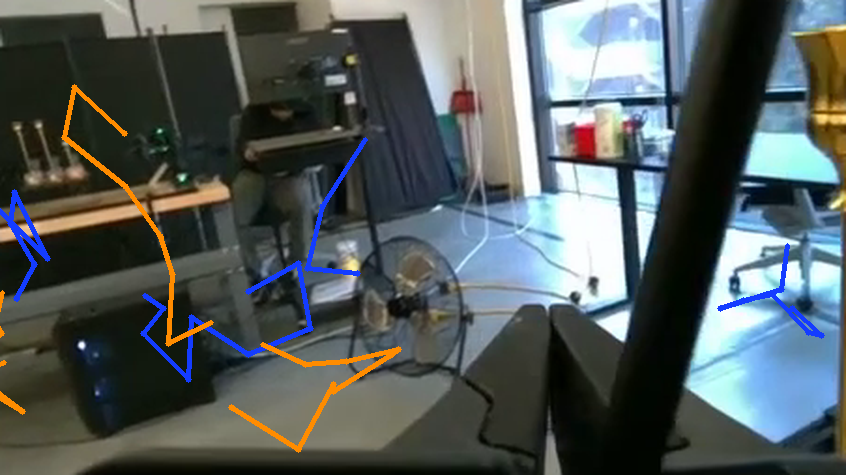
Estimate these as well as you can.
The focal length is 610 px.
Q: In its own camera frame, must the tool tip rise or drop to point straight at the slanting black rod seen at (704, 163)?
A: Up.
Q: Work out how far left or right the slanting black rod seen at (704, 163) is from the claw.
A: Right: 9 mm.
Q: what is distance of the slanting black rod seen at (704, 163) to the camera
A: Approx. 54 mm.
